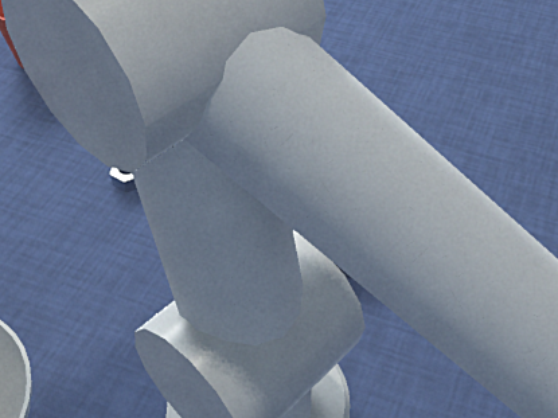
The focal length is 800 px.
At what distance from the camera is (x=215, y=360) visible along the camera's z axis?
1.659ft

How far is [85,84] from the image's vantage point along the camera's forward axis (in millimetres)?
378

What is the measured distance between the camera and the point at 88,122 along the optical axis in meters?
0.403

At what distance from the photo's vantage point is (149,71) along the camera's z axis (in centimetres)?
34.8

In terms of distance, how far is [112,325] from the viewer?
0.735 meters

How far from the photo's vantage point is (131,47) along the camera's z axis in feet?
1.125

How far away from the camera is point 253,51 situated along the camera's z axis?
378 millimetres
